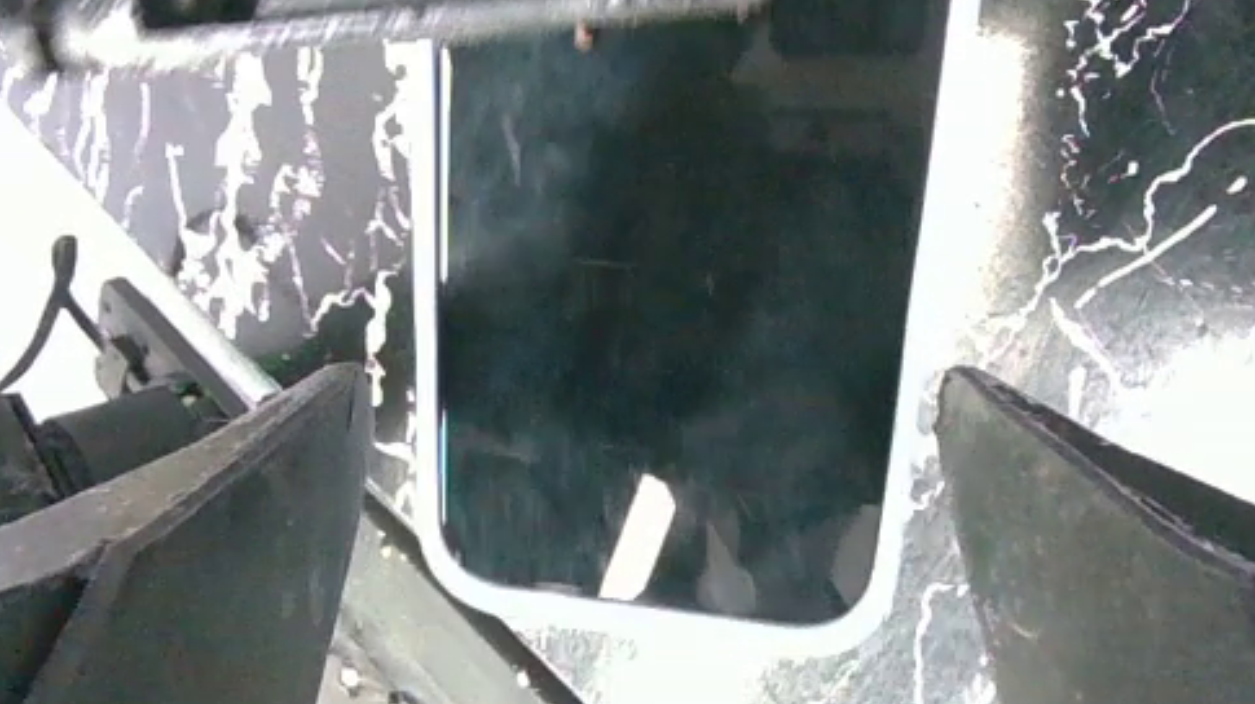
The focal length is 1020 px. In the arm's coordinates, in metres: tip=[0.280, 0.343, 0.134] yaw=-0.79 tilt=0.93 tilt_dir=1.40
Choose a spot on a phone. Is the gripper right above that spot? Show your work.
Phone: pixel (668, 239)
Going straight down, the gripper lands at: (652, 388)
Error right in the image ~ 0.004 m
Error up in the image ~ 0.023 m
Image right, in the arm's axes = (cos(yaw), sin(yaw)) = (cos(-0.79), sin(-0.79)) = (0.704, -0.710)
Image up, in the arm's axes = (-sin(yaw), cos(yaw)) = (0.710, 0.704)
Move = error right * image right + error up * image up = 0.004 * (0.704, -0.710) + 0.023 * (0.710, 0.704) = (0.019, 0.013) m
Target = tip + move = (0.280, 0.343) + (0.019, 0.013) = (0.299, 0.356) m
Distance to move = sqrt(0.019**2 + 0.013**2) = 0.023 m
Lined up (within 0.02 m)? 0.023 >= 0.02, so no
